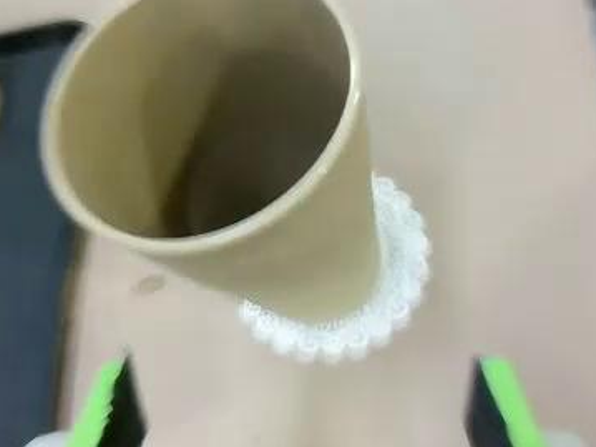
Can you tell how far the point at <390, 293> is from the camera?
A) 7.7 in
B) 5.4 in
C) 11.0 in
C) 11.0 in
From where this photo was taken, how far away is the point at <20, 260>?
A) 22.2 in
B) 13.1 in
B) 13.1 in
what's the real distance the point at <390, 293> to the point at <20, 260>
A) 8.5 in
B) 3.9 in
A) 8.5 in
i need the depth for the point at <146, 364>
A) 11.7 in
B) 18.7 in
A) 11.7 in
